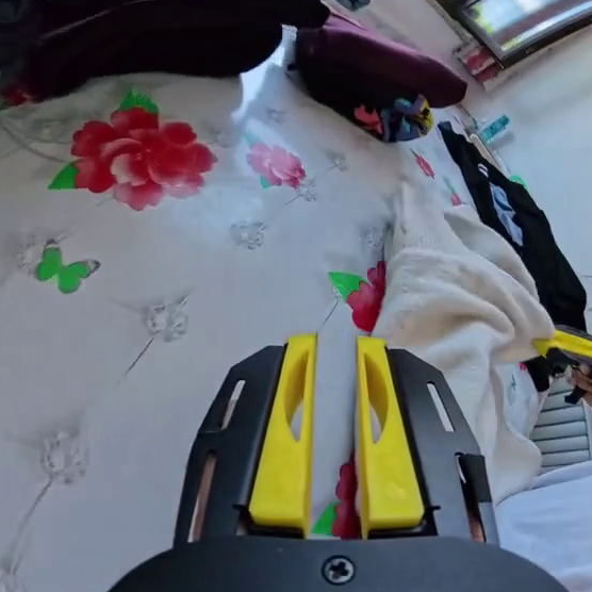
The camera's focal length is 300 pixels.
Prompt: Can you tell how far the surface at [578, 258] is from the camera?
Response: Around 1.288 meters.

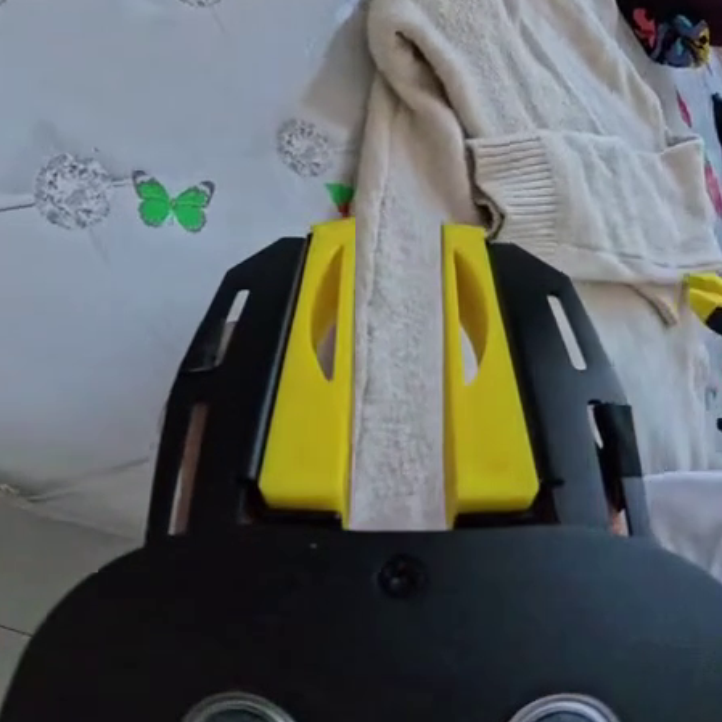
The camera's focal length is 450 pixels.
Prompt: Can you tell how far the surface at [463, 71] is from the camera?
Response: Around 0.256 meters.

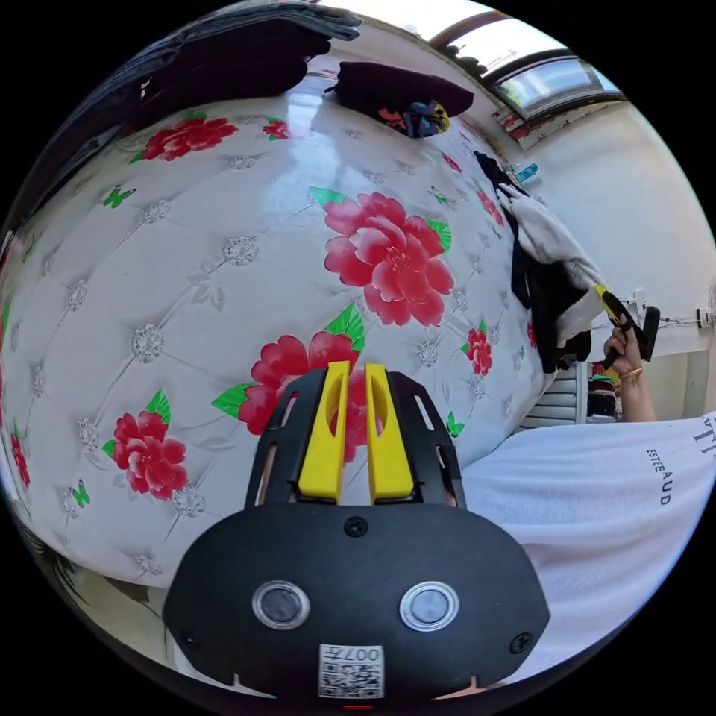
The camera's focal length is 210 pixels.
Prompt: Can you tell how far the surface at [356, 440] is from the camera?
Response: Around 0.211 meters.

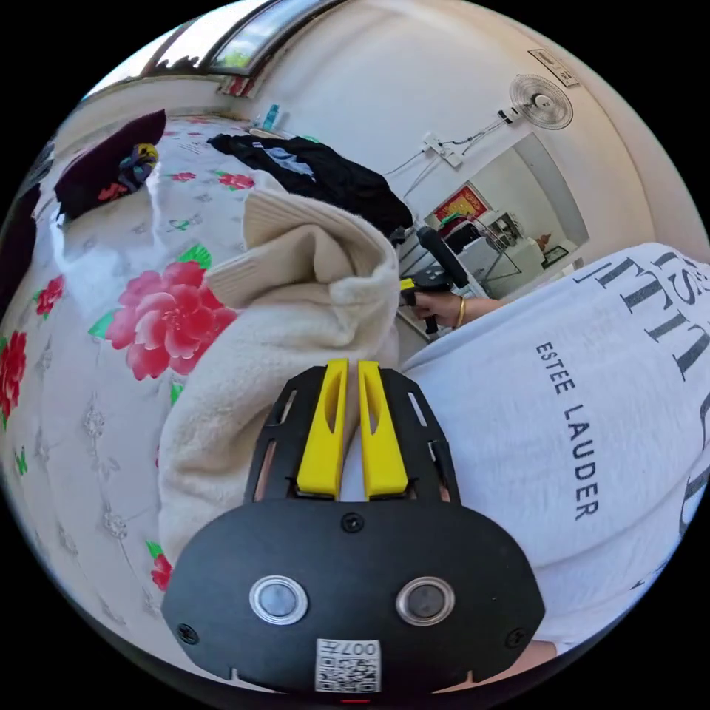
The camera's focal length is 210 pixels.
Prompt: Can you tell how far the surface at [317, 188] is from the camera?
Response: Around 0.600 meters.

